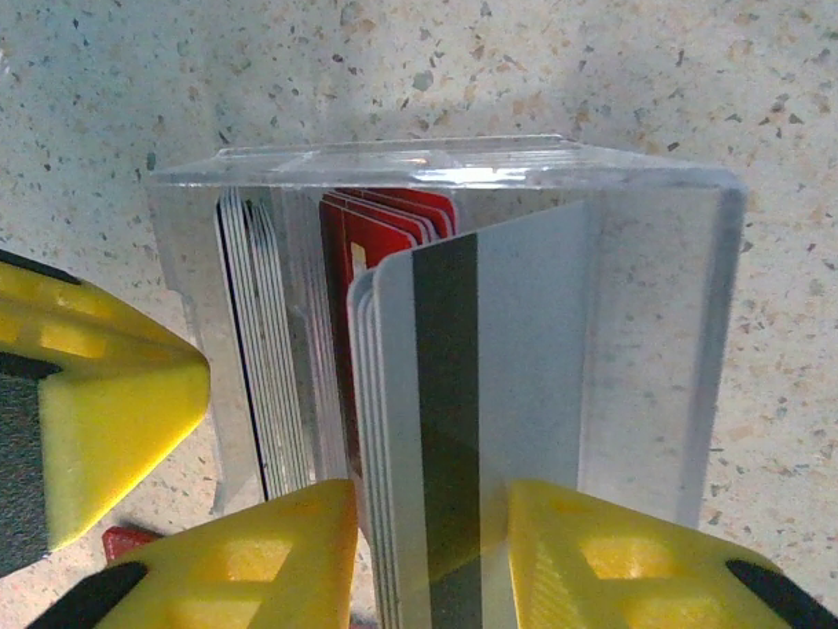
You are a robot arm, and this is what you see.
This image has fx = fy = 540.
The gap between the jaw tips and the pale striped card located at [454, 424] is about 2 centimeters.
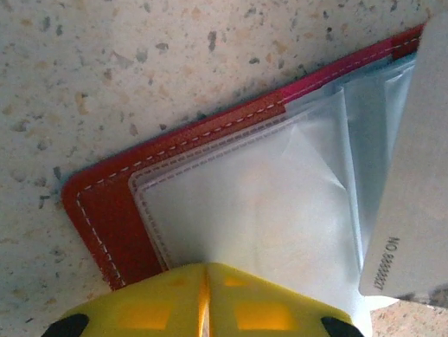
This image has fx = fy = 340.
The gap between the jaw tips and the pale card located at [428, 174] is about 6 centimeters.
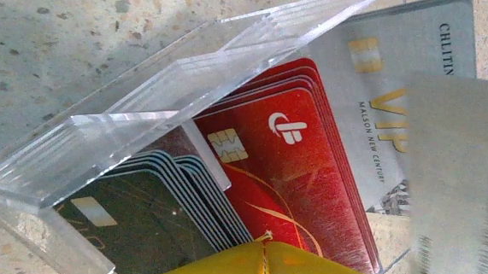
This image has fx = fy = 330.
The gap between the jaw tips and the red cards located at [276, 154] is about 3 centimeters.
